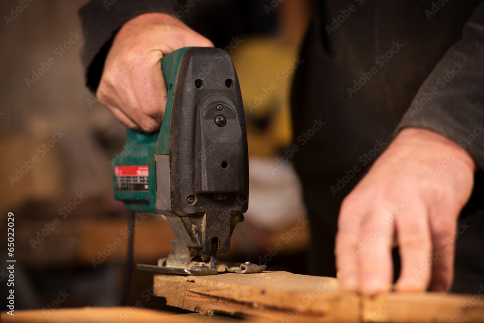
1. Need depth of the power jigsaw from the camera. No need to be exact. Answer in a sentence.
Seen from the camera, the power jigsaw lies at a depth of 59 centimetres.
